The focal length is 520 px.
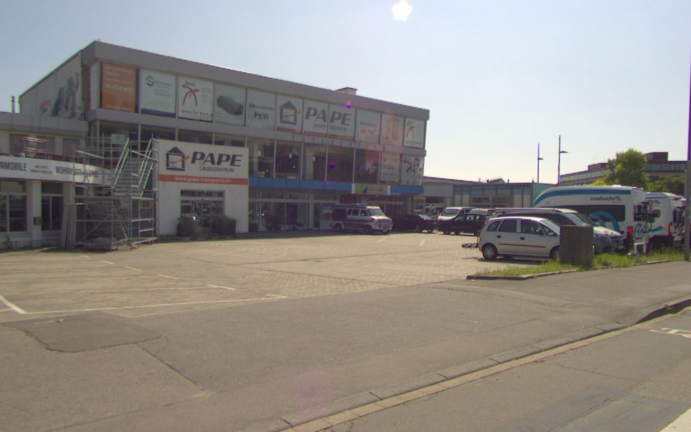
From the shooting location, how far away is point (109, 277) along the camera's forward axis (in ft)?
46.1

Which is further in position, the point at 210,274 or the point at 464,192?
the point at 464,192

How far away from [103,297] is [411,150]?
133 ft

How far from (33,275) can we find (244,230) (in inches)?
810

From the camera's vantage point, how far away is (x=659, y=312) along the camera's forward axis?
9.83 metres

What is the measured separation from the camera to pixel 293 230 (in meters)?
41.2

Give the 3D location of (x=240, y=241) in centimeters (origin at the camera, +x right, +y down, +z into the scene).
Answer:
(-619, 143, 3029)

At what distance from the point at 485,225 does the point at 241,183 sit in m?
18.7

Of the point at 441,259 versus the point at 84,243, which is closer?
the point at 441,259

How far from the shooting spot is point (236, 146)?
4106 centimetres

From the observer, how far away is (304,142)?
1569 inches

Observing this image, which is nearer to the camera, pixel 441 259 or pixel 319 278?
pixel 319 278

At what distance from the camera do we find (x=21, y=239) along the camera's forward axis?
22.1m

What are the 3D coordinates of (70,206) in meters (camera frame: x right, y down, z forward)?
(-12.21, -0.41, 22.51)

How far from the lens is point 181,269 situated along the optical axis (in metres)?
16.6

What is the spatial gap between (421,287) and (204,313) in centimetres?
517

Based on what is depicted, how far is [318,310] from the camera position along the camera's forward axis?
8.09 m

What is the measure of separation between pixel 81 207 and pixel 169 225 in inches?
307

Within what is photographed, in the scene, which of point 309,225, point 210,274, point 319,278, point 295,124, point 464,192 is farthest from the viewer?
point 464,192

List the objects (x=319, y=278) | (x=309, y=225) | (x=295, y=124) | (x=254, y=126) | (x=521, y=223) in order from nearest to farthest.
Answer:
(x=319, y=278) → (x=521, y=223) → (x=254, y=126) → (x=295, y=124) → (x=309, y=225)

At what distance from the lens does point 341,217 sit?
41.8 metres

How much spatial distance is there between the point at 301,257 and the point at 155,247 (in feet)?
28.8

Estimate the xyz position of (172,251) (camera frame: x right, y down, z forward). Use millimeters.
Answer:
(-7823, 1529, 23119)
